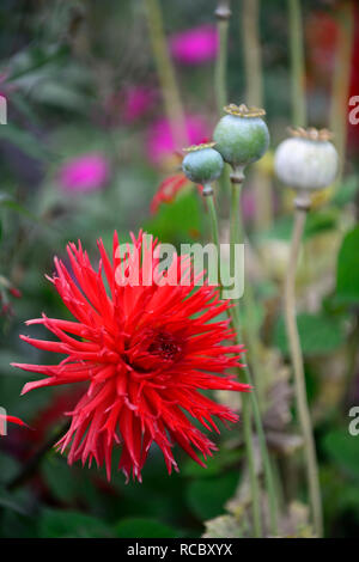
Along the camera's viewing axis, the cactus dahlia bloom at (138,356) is 21 in out.
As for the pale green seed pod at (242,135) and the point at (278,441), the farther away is the point at (278,441).
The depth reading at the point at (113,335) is 21 in.
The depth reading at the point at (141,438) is 21 in.
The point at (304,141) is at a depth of 23 in.
